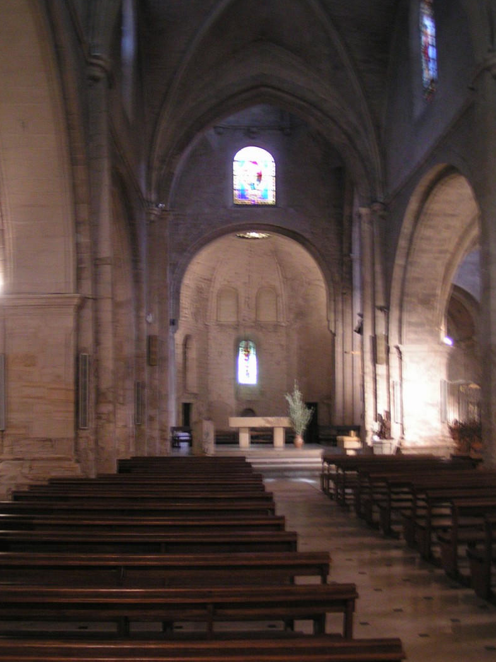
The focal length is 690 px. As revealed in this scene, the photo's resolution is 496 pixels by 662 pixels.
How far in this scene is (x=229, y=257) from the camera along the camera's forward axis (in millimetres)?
31602

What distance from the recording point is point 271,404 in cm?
3173

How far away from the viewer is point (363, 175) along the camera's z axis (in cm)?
2012

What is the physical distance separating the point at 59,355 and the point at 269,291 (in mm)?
22267

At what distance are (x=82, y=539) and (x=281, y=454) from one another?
1654 cm

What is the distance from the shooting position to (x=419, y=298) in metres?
18.3

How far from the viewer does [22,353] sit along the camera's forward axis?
421 inches

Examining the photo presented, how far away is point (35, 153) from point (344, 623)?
882cm

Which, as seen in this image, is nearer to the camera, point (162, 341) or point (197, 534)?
point (197, 534)

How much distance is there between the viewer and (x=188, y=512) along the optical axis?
6.99m

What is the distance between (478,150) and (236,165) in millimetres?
16023

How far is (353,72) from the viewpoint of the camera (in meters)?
19.1

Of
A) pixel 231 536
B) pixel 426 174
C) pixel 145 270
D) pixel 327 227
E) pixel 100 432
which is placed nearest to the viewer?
pixel 231 536

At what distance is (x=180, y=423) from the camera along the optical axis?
30313mm

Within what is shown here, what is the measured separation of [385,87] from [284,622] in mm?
17384

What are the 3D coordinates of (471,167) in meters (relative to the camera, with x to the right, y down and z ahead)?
(4.24, -3.11, 13.13)

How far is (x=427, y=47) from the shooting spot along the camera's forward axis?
53.6ft

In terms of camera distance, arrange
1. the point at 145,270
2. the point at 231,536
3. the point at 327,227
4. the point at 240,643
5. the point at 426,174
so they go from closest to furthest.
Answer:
the point at 240,643
the point at 231,536
the point at 426,174
the point at 145,270
the point at 327,227

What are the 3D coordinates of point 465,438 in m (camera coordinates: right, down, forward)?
(5.79, 2.87, 18.39)

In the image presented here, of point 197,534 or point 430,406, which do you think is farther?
point 430,406

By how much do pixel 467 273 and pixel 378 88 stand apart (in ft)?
33.7

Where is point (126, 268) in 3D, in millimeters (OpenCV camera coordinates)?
(-3049, -1568, 17355)

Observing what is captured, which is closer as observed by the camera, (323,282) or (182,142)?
(182,142)
